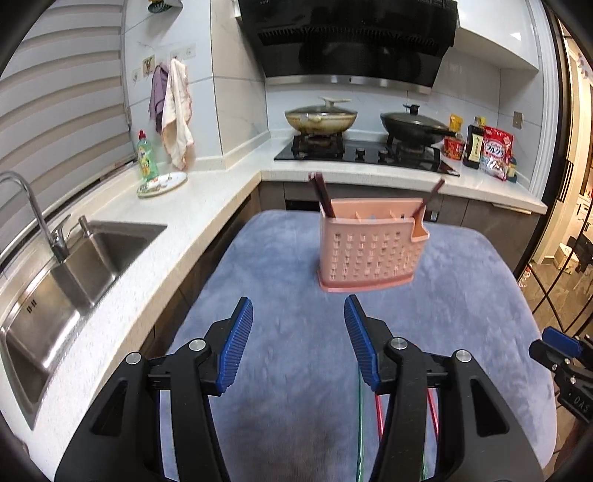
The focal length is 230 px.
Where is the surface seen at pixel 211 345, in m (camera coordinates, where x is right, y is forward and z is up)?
(-0.034, 0.078, -0.041)

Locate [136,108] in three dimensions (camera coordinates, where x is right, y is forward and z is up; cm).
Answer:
(-69.5, 67.5, 56.8)

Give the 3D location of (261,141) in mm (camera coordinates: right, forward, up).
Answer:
(-189, 1119, 522)

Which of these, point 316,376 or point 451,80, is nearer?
point 316,376

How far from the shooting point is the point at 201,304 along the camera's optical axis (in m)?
0.372

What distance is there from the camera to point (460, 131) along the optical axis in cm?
98.0

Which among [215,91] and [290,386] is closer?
[290,386]

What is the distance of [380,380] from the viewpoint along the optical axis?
0.062 metres

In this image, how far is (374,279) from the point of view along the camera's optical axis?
38.3cm

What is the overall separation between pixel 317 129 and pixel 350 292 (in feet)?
2.327

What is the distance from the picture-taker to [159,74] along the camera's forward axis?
0.565 meters

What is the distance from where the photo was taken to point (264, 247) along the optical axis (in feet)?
1.643

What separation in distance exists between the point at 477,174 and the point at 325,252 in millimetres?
962

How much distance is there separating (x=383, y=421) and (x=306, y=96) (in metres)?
1.358

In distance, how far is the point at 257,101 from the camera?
101.8cm

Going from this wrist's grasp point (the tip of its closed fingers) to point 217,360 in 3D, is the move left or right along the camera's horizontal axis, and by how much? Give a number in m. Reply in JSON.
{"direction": "left", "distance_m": 0.029}

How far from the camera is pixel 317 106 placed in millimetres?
892

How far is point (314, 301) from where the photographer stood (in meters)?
0.377

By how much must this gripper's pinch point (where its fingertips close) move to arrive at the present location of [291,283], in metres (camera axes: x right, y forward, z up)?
(-0.010, 0.283, -0.044)

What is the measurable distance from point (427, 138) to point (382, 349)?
965mm

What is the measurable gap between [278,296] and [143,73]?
100.1 cm

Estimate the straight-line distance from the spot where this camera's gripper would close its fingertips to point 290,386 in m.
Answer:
0.203

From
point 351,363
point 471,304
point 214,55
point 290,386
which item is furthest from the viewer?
point 214,55

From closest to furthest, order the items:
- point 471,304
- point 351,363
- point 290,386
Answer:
point 290,386, point 351,363, point 471,304

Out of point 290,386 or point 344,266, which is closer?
point 290,386

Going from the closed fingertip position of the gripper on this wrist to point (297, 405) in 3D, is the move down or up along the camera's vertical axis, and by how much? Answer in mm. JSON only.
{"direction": "down", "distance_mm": 174}

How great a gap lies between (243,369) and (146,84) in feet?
3.376
